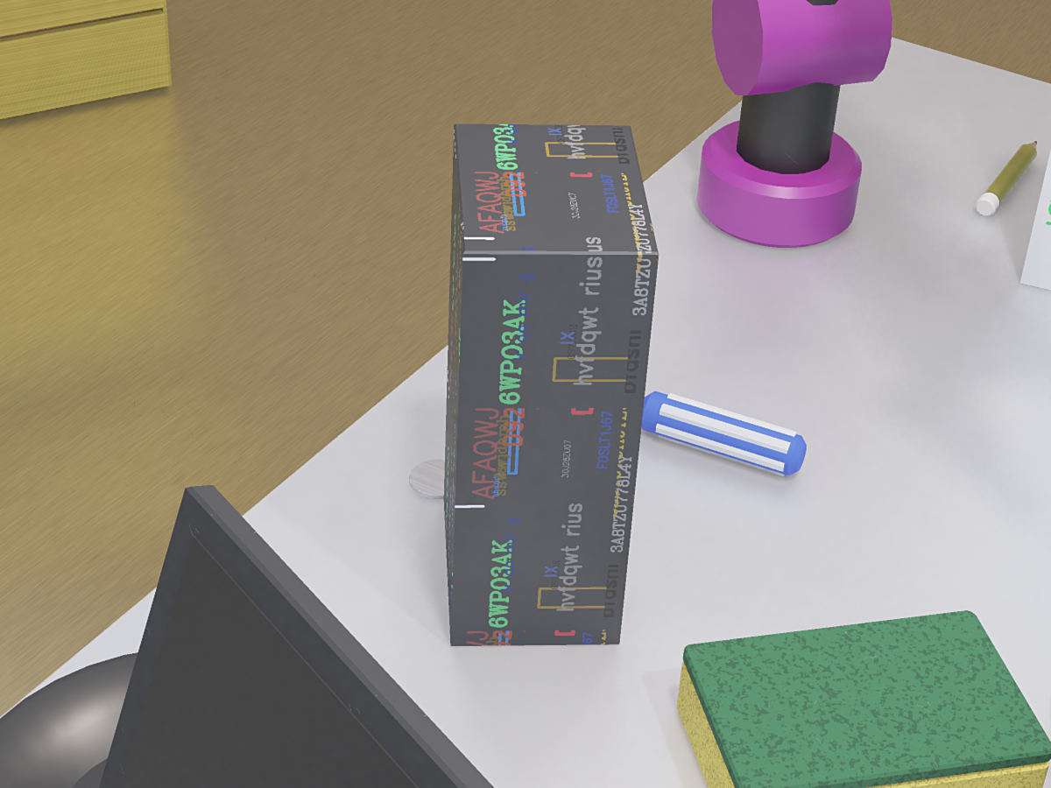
Question: Need depth of the box @ column 544, row 380 from the camera. (in centimetres)
Answer: 67.3

Question: Determine the distance from the screwdriver @ column 723, row 433 to the pen @ column 1006, row 179. (in centimetres)
Answer: 29.2

Question: Measure the spot at pixel column 73, row 301 to the box @ column 544, row 380, straight line. (in centimetres)
Answer: 180.4

